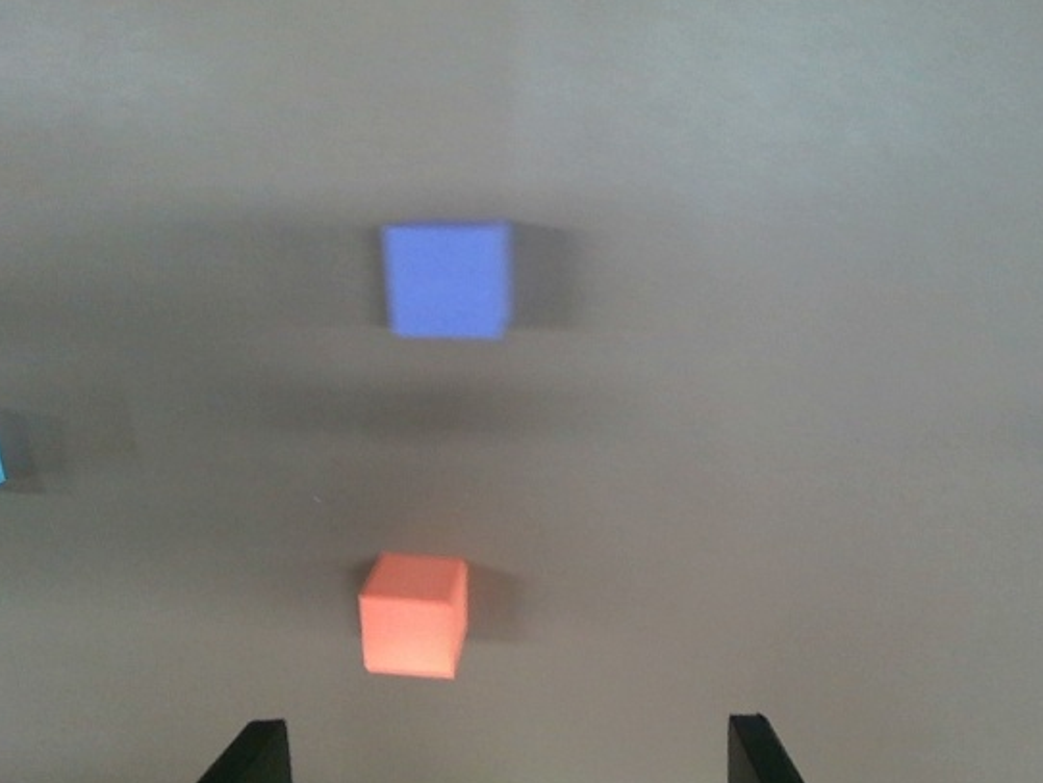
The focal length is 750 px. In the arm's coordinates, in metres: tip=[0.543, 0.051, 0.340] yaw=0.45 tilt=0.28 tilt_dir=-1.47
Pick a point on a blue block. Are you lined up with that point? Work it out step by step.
Blue block: at (449, 268)
Where the gripper would land: (587, 355)
Gap right in the image ~ -0.073 m
Gap up in the image ~ 0.063 m
Image right, in the arm's axes = (cos(yaw), sin(yaw)) = (cos(0.45), sin(0.45)) = (0.900, 0.435)
Image up, in the arm's axes = (-sin(yaw), cos(yaw)) = (-0.435, 0.900)
Move = gap right * image right + gap up * image up = -0.073 * (0.900, 0.435) + 0.063 * (-0.435, 0.900) = (-0.093, 0.025) m
New position = tip + move = (0.543, 0.051) + (-0.093, 0.025) = (0.450, 0.076) m
Distance to move = sqrt((-0.093)**2 + 0.025**2) = 0.096 m
Lined up (within 0.02 m)? 0.096 >= 0.02, so no
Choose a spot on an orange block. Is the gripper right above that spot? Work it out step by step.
Orange block: at (414, 595)
Where the gripper would land: (587, 355)
Gap right in the image ~ -0.115 m
Gap up in the image ~ -0.156 m
Image right, in the arm's axes = (cos(yaw), sin(yaw)) = (cos(0.45), sin(0.45)) = (0.900, 0.435)
Image up, in the arm's axes = (-sin(yaw), cos(yaw)) = (-0.435, 0.900)
Move = gap right * image right + gap up * image up = -0.115 * (0.900, 0.435) + (-0.156) * (-0.435, 0.900) = (-0.036, -0.190) m
New position = tip + move = (0.543, 0.051) + (-0.036, -0.190) = (0.507, -0.139) m
Distance to move = sqrt((-0.036)**2 + (-0.190)**2) = 0.193 m
Lined up (within 0.02 m)? 0.193 >= 0.02, so no
